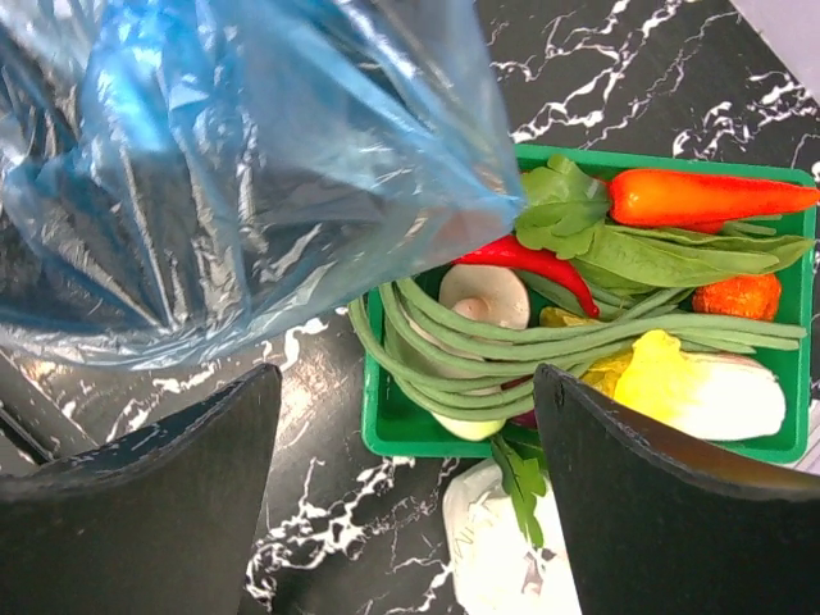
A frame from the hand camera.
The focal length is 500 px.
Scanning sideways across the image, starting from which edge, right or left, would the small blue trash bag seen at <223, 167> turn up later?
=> Right
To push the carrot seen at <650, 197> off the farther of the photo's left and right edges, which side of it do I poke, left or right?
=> Right
